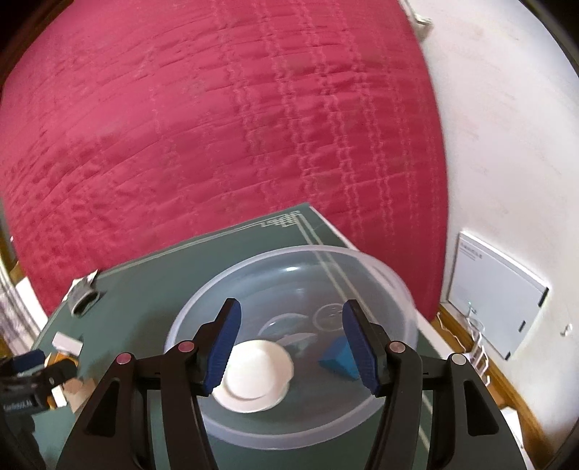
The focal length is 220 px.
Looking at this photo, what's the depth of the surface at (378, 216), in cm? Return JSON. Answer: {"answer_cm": 58.0}
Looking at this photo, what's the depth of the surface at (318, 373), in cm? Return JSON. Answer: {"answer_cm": 16.0}
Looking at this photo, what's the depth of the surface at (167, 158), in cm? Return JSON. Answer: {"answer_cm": 43.6}
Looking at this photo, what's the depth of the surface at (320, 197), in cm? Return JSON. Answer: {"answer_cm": 53.8}
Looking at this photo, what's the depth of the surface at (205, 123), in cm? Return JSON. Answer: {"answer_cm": 42.2}
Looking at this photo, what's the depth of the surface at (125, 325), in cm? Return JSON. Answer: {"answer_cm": 26.1}
